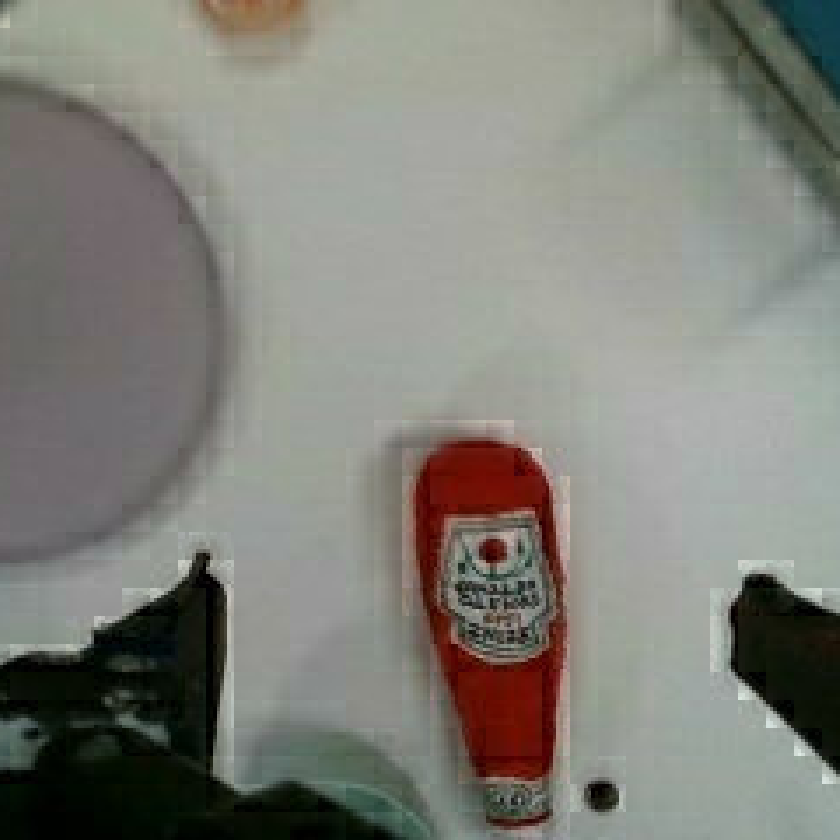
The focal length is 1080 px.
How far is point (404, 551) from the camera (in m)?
0.55
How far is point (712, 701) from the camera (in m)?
0.55
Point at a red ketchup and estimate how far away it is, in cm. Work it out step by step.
Pixel: (481, 502)
Endpoints: (434, 643), (566, 623)
Size in pixels = sqrt((566 - 434)^2 + (643 - 623)^2) = 134 px
Physical size: about 6.2 cm
Distance = focal length * physical size / size in pixels = 1080 * 6.2 / 134 = 50.0 cm
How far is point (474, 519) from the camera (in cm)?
51.0
